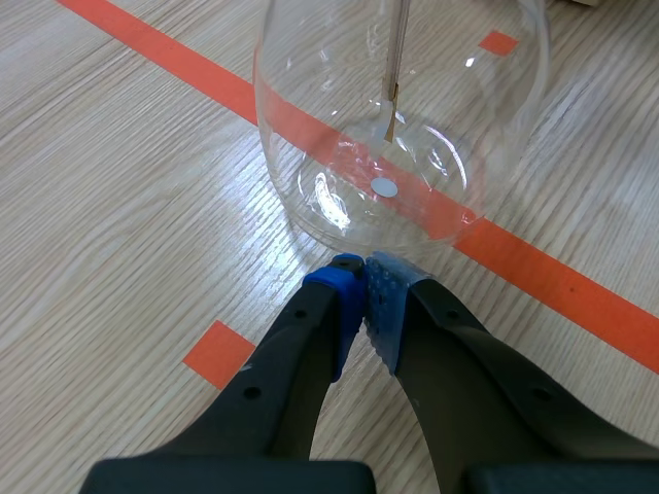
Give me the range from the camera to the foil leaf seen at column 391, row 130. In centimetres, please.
Looks like 18.8 cm.
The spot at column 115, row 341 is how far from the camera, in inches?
About 6.1 in from the camera.
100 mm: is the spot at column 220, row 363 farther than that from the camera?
Yes
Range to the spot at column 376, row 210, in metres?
Roughly 0.173 m.
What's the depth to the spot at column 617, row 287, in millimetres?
It's roughly 153 mm from the lens.
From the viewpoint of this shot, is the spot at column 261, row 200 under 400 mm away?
Yes
